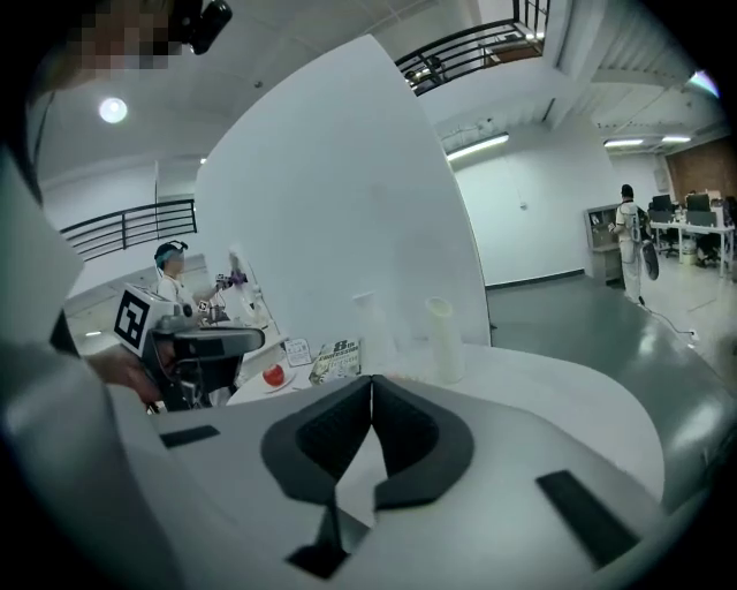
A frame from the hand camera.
Operator: Distance of the spot at (506, 305) from the lens?
Robot: 85.7 inches
Operator: What is the Euclidean distance between the spot at (506, 305) and the spot at (508, 340)?
Robot: 33.2 inches
Operator: dist the spot at (469, 386) to the spot at (248, 369)?
Robot: 50.2 inches
Operator: If I'm looking through this camera, how far away is the spot at (508, 340)?
Robot: 61.7 inches
Operator: What is the depth value of the spot at (248, 369)?
Robot: 38.2 inches
Operator: What's the depth of the spot at (494, 296) in this frame?
Robot: 101.1 inches
Operator: is the camera less than 40 inches away from the spot at (248, 399)
Return a boolean.
Robot: True
